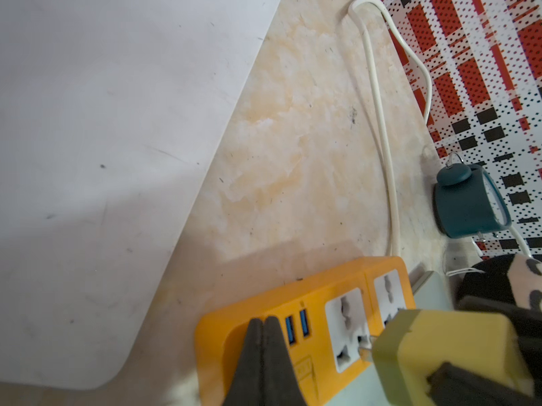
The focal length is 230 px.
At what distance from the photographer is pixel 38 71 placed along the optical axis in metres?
0.080

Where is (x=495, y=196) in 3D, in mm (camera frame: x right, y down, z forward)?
(281, -8, 297)

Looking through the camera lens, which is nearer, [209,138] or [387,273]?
[209,138]

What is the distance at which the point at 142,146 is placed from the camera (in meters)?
0.098

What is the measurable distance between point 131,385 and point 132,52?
13.6 cm

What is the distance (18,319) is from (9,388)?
0.078 feet

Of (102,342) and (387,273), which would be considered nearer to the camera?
(102,342)

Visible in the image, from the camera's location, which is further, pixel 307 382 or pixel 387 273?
pixel 387 273

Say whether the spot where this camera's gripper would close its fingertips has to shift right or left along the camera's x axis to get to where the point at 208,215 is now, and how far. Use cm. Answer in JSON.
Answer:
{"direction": "left", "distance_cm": 3.1}

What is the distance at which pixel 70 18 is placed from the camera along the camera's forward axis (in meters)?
0.090

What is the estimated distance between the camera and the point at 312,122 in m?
0.199

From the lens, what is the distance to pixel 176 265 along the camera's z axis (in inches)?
4.35

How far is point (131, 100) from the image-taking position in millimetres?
98

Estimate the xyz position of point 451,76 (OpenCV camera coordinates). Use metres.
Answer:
(0.301, -0.198, 0.391)

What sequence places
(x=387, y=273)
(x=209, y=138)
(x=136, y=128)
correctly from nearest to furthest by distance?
(x=136, y=128)
(x=209, y=138)
(x=387, y=273)

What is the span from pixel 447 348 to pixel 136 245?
12.9 cm

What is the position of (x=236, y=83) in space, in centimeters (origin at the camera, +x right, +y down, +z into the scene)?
(-2.1, -6.8, 13.6)

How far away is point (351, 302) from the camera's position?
0.137 metres

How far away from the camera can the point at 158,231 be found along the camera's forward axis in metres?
0.096

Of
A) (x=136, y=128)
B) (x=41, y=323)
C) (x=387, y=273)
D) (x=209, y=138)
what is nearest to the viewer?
(x=41, y=323)

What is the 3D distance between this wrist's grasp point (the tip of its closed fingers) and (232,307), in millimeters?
29

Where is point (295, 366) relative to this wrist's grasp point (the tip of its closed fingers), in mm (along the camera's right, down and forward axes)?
(15, 20, 9)

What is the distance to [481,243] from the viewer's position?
45.7cm

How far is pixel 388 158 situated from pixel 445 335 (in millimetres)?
194

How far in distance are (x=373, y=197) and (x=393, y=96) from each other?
0.547 ft

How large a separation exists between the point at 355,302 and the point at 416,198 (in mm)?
217

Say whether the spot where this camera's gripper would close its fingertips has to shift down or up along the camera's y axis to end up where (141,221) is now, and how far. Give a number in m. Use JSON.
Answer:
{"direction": "up", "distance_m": 0.042}
